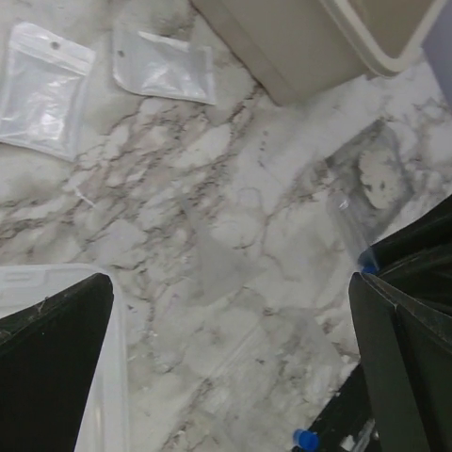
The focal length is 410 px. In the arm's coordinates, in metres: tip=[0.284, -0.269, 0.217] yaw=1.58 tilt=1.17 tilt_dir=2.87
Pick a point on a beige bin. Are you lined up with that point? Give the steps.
Beige bin: at (308, 42)
Going straight down, the gripper lands at: (96, 302)
Gap right in the picture ≈ 0.132 m
Gap up in the picture ≈ 0.219 m
Picture right, in the arm's axes = (cos(yaw), sin(yaw)) = (cos(1.58), sin(1.58)) = (-0.009, 1.000)
Picture up, in the arm's axes = (-sin(yaw), cos(yaw)) = (-1.000, -0.009)
Move = gap right × picture right + gap up × picture up = 0.132 × (-0.009, 1.000) + 0.219 × (-1.000, -0.009) = (-0.220, 0.130) m
Goal = tip + move = (0.284, -0.269) + (-0.220, 0.130) = (0.064, -0.139) m
Length of the move = √((-0.220)² + 0.130²) = 0.256 m
Lined up (within 0.02 m)? 0.256 ≥ 0.02, so no
